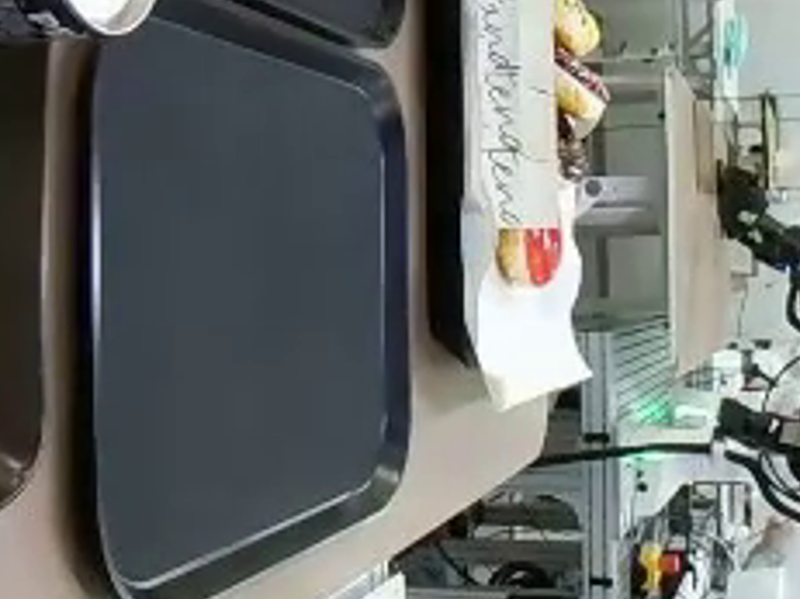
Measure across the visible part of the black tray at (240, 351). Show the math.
Real size ≈ 26.7 cm
Opposite edges: (242, 8), (242, 579)
Size in the image = 579 − 8 = 571 px
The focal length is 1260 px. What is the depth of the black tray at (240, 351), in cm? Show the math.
Depth = focal length × real size / size in the image = 1260 × 26.7 / 571 = 58.9 cm
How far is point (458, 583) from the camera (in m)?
2.760
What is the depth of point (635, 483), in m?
2.556
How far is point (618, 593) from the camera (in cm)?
256.8
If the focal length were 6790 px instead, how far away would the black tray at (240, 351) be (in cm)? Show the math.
Depth = focal length × real size / size in the image = 6790 × 26.7 / 571 = 317.5 cm
